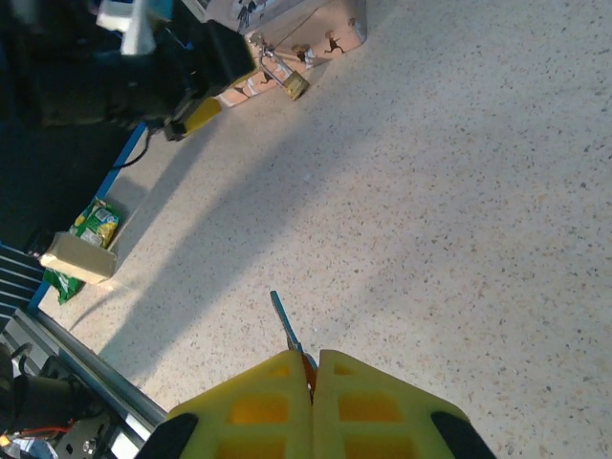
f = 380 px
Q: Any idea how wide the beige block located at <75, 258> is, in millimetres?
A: 54
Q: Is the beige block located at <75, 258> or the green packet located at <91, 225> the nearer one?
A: beige block
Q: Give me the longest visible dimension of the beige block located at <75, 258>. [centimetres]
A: 9.3
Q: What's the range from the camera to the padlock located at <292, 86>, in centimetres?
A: 49.0
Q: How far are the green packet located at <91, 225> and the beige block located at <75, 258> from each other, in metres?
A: 0.114
